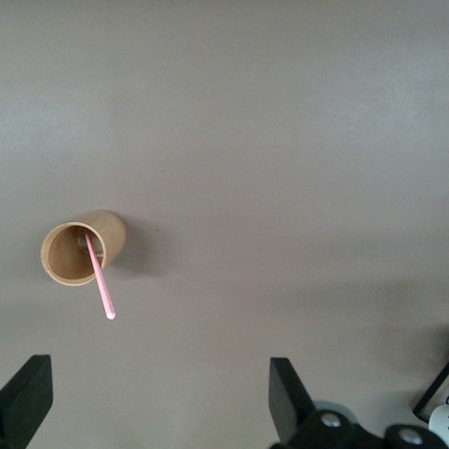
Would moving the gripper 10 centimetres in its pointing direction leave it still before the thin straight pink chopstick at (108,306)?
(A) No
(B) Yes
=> (B)
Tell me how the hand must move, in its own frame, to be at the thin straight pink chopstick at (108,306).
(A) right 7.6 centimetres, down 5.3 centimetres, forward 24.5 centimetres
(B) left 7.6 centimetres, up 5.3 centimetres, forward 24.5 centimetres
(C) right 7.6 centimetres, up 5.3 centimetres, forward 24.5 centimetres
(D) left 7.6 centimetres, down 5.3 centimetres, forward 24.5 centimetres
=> (D)
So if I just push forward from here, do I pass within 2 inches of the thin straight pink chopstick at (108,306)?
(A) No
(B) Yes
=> (A)
